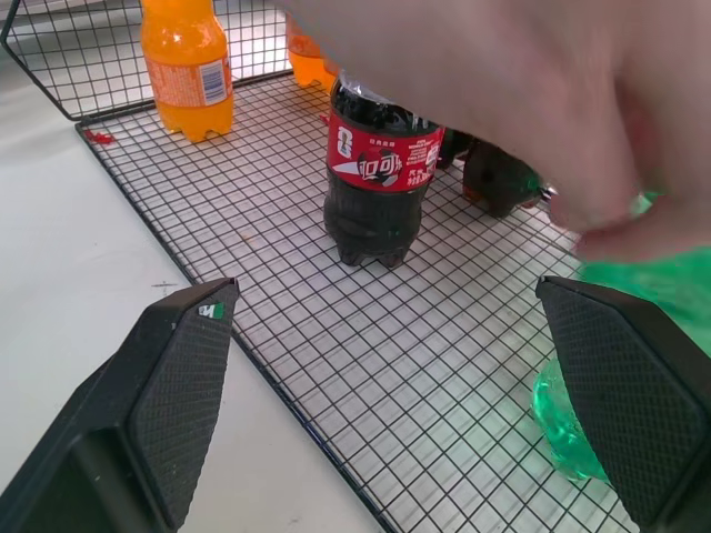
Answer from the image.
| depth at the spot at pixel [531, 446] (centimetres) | 21.7 |
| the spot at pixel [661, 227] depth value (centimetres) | 11.8 |
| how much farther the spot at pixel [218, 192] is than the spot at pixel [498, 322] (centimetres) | 6.4 |
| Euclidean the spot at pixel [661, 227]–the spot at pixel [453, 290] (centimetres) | 17.1 |
